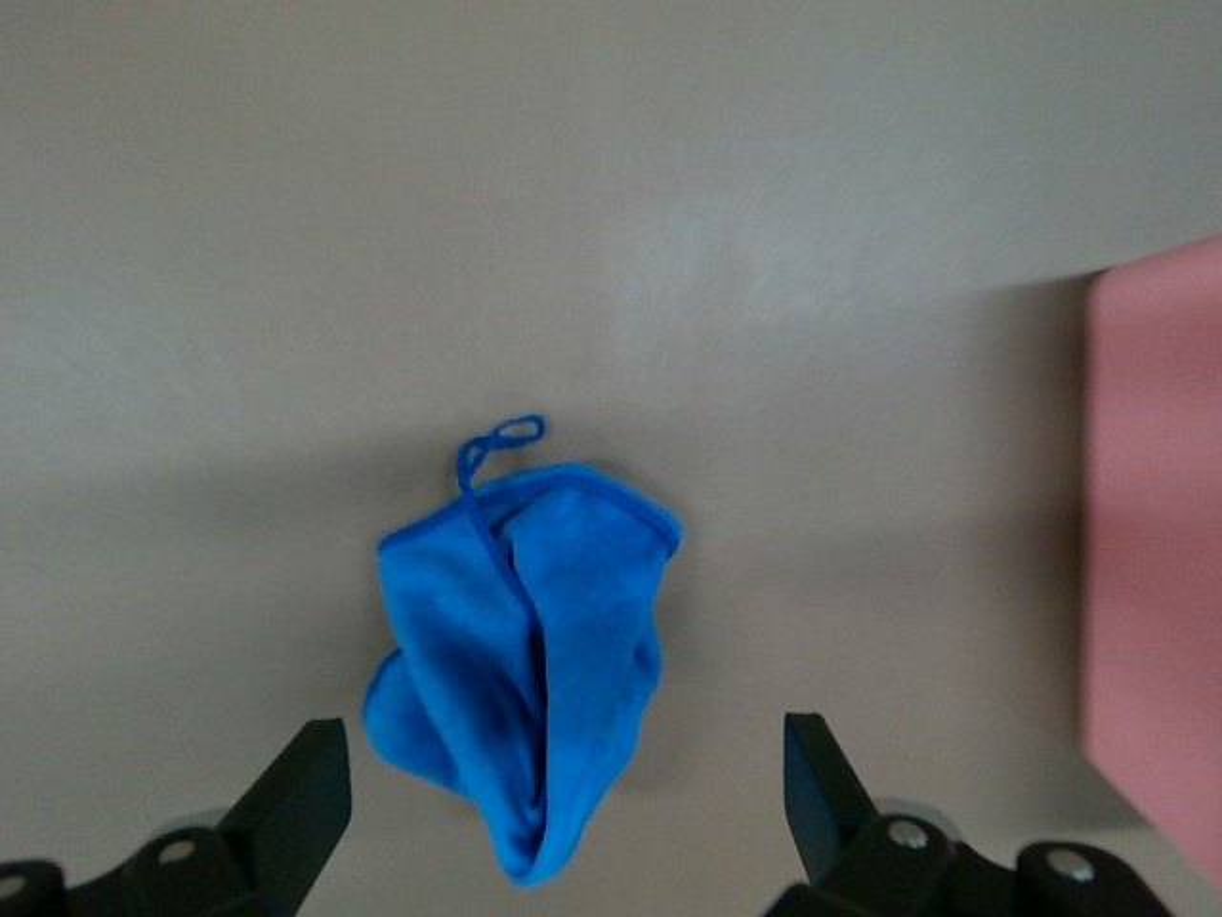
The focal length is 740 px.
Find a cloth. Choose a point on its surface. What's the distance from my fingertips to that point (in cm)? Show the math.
Where the fingertips would meet: pixel (566, 730), depth ~ 16.4 cm
Cloth: pixel (510, 696), depth ~ 25.5 cm
Ahead = object depth - fingertip depth = 25.5 - 16.4 = 9.1 cm
Right of the fingertips ~ -2.5 cm
Down from the fingertips ~ 2.2 cm
Total distance = sqrt(ahead**2 + right**2 + down**2) = sqrt(9.1**2 + (-2.5)**2 + 2.2**2) = 9.7 cm
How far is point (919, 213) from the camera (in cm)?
29.0
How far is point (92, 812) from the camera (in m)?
0.318
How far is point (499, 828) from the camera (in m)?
0.245
